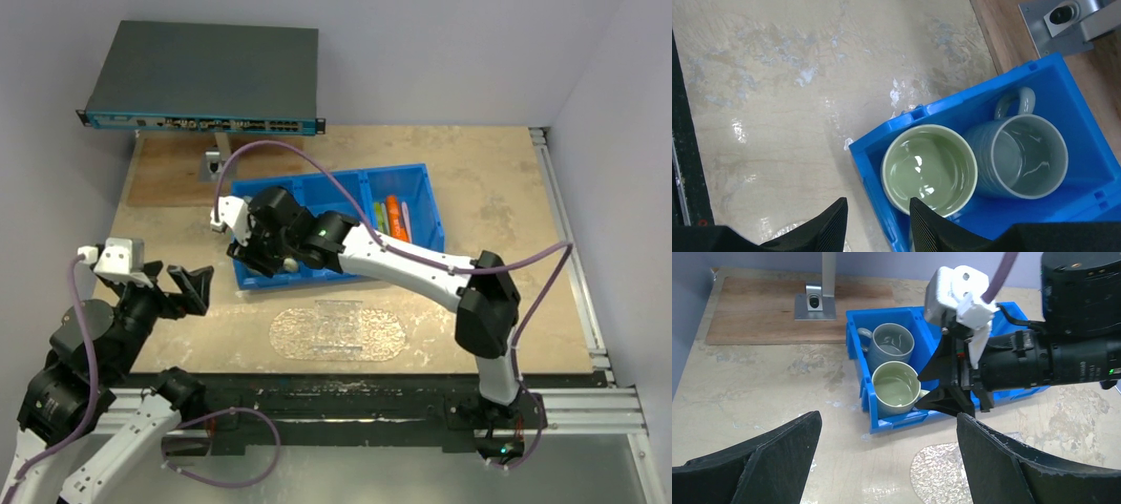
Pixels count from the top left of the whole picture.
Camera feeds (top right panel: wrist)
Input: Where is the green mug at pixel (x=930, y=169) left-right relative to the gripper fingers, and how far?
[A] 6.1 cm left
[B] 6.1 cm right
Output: [B] 6.1 cm right
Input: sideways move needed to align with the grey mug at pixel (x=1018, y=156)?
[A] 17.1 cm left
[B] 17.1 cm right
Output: [B] 17.1 cm right
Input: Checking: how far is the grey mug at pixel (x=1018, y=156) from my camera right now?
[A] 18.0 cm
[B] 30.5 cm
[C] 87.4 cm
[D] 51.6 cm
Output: [B] 30.5 cm
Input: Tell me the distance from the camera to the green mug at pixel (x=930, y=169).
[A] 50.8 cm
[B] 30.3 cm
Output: [B] 30.3 cm
